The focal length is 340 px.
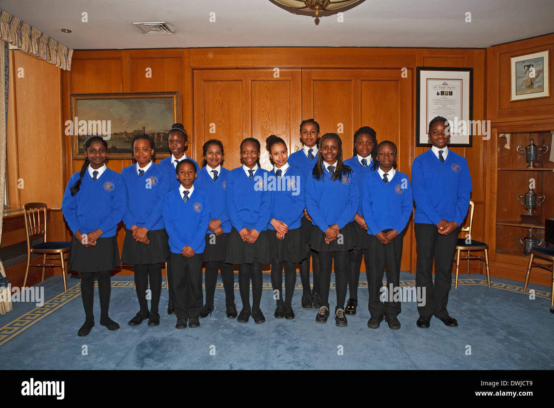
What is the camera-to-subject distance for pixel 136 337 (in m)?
2.84

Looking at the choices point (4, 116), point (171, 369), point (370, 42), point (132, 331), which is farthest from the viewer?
point (370, 42)

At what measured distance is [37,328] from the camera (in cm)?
305

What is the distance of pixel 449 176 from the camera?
2.93m

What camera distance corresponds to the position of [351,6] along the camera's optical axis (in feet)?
11.5

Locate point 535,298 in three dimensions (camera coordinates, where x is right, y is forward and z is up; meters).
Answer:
(2.94, 3.84, -1.07)

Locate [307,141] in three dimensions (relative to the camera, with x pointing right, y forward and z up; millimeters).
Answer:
(315, 3439, 642)

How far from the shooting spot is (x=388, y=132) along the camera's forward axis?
494 cm

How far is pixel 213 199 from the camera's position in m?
3.14

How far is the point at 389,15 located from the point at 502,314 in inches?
135

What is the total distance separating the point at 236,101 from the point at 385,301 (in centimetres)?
337

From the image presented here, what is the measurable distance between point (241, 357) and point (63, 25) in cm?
434

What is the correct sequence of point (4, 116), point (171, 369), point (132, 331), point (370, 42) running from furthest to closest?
point (370, 42)
point (4, 116)
point (132, 331)
point (171, 369)

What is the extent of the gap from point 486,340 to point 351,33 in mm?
3763

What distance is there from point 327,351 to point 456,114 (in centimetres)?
400

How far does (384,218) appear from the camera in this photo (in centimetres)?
288

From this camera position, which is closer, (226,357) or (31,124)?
(226,357)

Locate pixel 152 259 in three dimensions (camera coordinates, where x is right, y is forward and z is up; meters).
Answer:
(-1.10, 2.98, -0.49)

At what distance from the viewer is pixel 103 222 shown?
286 centimetres

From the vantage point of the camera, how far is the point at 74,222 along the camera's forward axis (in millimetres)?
2832

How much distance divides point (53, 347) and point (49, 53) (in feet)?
12.5

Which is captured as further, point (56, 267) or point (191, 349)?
point (56, 267)

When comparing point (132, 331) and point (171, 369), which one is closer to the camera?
point (171, 369)
